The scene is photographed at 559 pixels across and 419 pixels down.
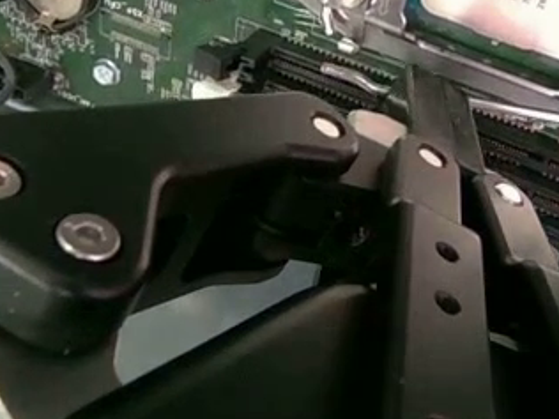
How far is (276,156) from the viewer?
0.102m

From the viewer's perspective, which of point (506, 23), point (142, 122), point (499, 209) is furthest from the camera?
point (506, 23)

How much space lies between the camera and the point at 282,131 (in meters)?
0.106

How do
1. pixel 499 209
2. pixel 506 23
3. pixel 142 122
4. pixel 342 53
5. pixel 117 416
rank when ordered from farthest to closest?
pixel 342 53 → pixel 506 23 → pixel 499 209 → pixel 142 122 → pixel 117 416

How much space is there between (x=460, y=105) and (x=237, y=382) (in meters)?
0.091

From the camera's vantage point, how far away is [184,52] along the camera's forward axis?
0.188 meters

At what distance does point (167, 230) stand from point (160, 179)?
0.010 meters

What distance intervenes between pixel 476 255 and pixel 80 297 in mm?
53

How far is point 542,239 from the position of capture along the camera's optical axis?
0.115m

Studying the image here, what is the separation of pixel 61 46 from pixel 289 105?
0.116m

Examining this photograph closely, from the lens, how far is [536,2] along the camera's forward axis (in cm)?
13.3

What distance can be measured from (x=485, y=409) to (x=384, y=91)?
0.349 feet

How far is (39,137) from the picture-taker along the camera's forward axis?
0.085 m

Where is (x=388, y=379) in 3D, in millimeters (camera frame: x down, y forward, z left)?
(17, 71, -11)

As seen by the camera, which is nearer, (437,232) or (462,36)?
(437,232)

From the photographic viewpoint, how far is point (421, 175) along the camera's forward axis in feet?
0.364

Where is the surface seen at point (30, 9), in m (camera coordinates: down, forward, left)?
(-0.054, 0.194, 0.066)

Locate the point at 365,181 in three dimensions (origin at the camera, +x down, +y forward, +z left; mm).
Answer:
(-5, 113, -14)

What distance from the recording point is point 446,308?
0.086m

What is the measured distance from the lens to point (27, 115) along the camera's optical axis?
3.43 inches

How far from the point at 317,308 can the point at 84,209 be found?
29 mm

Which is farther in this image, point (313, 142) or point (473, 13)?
point (473, 13)

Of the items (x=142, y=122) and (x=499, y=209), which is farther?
(x=499, y=209)
